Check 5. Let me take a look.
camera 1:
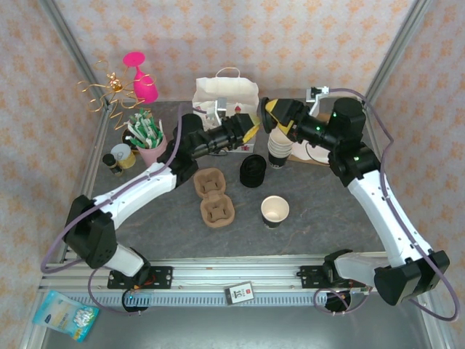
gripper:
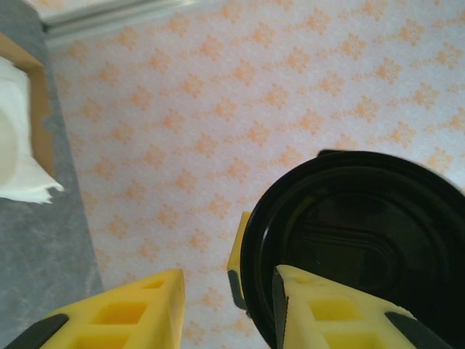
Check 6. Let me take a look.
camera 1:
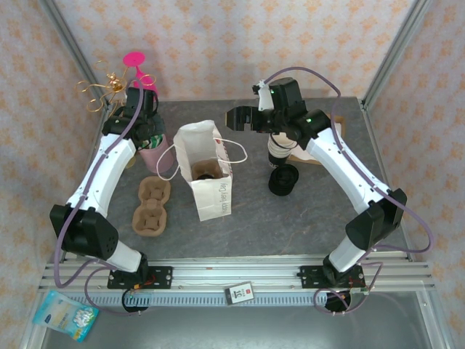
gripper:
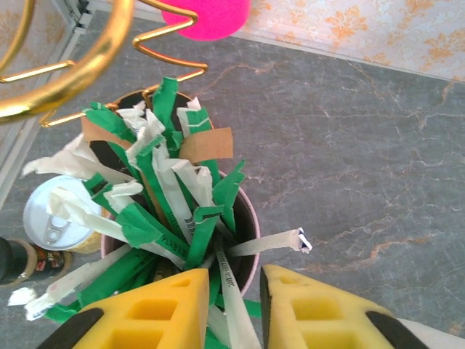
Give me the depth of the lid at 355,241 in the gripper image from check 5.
It's roughly 11.6 centimeters from the lens.
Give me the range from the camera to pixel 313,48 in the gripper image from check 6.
That's 43.7 centimeters.
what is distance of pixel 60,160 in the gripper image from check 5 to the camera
About 57.1 centimeters from the camera.
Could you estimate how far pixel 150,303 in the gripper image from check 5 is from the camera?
It's roughly 6.9 centimeters from the lens.
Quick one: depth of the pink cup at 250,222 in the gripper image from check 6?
19.2 centimeters.
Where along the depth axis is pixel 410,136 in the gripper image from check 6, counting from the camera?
That's 39.3 centimeters.
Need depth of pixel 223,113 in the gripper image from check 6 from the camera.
It's 39.1 centimeters away.
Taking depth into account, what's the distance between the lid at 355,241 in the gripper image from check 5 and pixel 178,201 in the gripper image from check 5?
57.6 centimeters or so.
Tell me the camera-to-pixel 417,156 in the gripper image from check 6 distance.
It's about 38.3 centimeters away.
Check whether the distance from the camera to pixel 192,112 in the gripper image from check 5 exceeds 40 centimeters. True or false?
true
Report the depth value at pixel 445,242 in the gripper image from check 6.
Somewhere near 34.8 centimeters.
